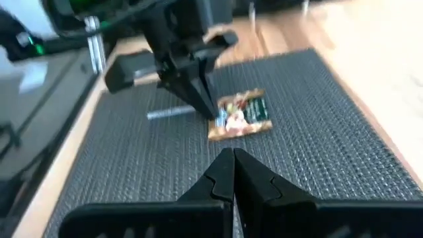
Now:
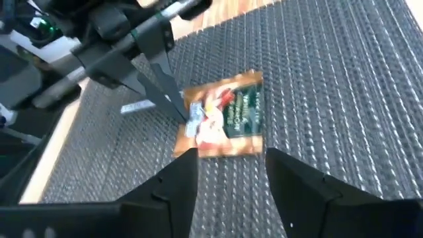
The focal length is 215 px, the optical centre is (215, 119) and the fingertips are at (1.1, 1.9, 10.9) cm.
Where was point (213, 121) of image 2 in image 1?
[236, 116]
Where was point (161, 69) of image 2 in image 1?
[209, 81]
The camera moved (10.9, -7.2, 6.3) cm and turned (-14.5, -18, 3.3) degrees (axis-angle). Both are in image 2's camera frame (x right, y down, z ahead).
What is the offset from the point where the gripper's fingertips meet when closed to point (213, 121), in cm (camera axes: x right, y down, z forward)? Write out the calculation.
Match in image 1: (236, 116)
Lens distortion: small
Corrected for the turn = (236, 116) rotated by (14.5, 18, -3.3) degrees = (310, 53)
Disparity in x = 310 - 213 = 97 px
Pixels from centre = 310 - 215 = 95 px
Depth = (focal length · move right - pixels from centre · move ahead) / disparity = (215 · 10.9 - 95 · 6.3) / 97 = (2343.5 - 598.5) / 97 = 1745 / 97 = 18.0 cm
Right of the camera = (x - centre x) · depth / focal length = (213 - 215) · 18.0 / 215 = -0.2 cm
Down from the camera = (y - centre y) · depth / focal length = (121 - 119) · 18.0 / 215 = 0.2 cm
From the fingertips = (right, down, depth) - fingertips = (-0.2, 0.2, 18.0) - (1.1, 1.9, 10.9) = (-1.3, -1.7, 7.1) cm
Between the fingers? no
